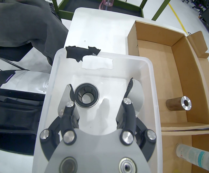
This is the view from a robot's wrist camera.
The depth of the point at column 116, row 93 minus the depth of the black bearing at column 96, row 95 comes out to 3 inches.
The camera is separated from the point at column 49, row 69 by 32 inches.
The estimated depth of the point at column 174, row 48 from the camera is 12 inches.
Seen from the camera, the point at column 156, row 78 lies at a depth of 11 inches.
Of the point at column 100, row 19 and the point at column 155, row 150, nearest the camera position is the point at column 155, row 150.
The distance from the camera to the point at column 105, row 4 is 22 inches.
The black bearing at column 96, row 95 and the point at column 116, row 93 sit about 4 inches from each other.
